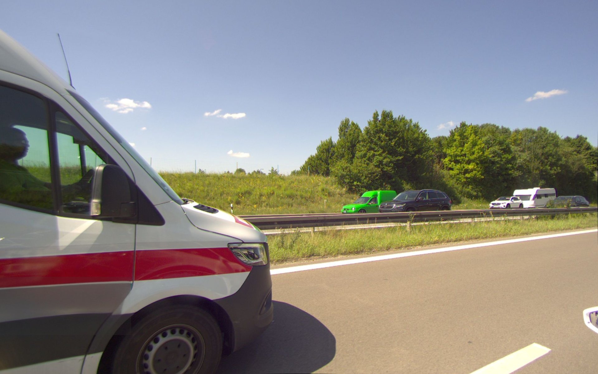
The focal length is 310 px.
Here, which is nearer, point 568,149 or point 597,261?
point 597,261

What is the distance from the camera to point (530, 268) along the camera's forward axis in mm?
5983

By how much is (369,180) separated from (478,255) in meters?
33.7

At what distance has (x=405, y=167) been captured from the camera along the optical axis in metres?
45.9

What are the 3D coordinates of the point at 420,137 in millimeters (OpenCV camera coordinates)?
(17176, -7151, 44331)

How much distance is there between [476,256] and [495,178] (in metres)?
55.8

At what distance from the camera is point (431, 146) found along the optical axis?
4513 cm

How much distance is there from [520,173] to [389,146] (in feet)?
105

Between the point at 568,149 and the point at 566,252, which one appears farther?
the point at 568,149

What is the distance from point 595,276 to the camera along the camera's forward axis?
5430 mm

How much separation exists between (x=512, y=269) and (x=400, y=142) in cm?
4230

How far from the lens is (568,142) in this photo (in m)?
68.2

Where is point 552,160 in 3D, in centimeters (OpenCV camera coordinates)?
(4894, -542, 5968)

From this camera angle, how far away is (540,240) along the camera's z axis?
9.38 meters

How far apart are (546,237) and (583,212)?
12420mm

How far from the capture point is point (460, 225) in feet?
34.4

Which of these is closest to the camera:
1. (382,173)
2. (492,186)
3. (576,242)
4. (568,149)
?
(576,242)

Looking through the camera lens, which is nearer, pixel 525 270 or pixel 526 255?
pixel 525 270

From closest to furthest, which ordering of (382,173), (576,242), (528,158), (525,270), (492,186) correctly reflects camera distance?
(525,270) → (576,242) → (382,173) → (492,186) → (528,158)

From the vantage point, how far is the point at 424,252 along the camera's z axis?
733 centimetres

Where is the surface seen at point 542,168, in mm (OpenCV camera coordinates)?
(49343, -4160, 62644)

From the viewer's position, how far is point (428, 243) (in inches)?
334

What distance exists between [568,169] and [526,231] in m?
70.4
